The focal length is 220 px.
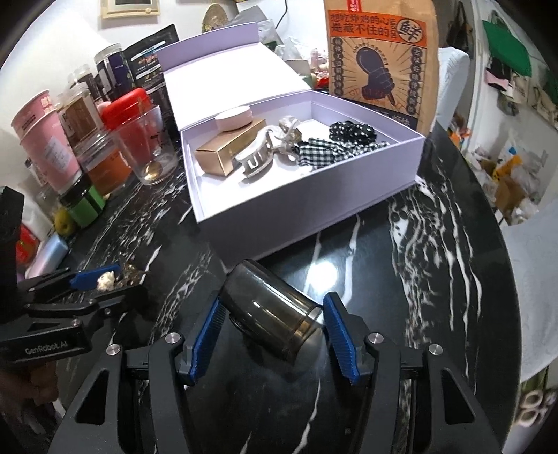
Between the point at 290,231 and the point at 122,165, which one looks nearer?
the point at 290,231

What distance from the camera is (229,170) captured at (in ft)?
0.814

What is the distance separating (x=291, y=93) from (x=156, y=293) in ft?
1.098

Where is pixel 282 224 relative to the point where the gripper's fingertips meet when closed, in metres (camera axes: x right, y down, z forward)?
(0.005, -0.047, 0.027)

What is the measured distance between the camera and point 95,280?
149 mm

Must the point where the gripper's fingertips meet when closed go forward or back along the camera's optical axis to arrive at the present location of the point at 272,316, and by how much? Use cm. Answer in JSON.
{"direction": "back", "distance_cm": 4.3}

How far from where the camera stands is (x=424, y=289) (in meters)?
0.129

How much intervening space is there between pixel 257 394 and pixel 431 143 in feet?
1.277

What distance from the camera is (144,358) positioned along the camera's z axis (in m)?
0.062

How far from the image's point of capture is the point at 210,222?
0.129 metres

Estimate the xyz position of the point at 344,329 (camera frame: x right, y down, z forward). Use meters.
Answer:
(0.029, 0.038, 0.080)

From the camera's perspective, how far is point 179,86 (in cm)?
28.5

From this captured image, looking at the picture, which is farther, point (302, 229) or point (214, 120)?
point (214, 120)

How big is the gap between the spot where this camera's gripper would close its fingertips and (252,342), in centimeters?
3.7

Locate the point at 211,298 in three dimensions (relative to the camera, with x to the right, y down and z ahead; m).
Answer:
(-0.032, 0.031, 0.104)

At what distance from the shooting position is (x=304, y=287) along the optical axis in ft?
0.494

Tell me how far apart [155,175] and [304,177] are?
25.2 centimetres

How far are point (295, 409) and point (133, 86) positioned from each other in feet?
1.649

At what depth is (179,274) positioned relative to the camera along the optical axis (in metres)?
0.177

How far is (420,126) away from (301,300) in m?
0.277

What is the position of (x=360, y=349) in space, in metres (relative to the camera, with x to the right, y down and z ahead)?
(0.032, 0.041, 0.067)

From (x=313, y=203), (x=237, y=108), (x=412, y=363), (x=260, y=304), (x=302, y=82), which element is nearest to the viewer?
(x=412, y=363)

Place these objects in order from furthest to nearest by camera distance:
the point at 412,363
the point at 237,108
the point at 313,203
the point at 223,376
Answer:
the point at 237,108
the point at 313,203
the point at 223,376
the point at 412,363

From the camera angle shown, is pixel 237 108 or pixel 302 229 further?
pixel 237 108

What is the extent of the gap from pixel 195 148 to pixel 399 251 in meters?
0.298

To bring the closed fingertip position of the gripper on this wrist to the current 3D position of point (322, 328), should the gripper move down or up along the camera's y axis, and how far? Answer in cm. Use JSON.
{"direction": "down", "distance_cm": 2.2}

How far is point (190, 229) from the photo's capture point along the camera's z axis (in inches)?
8.30
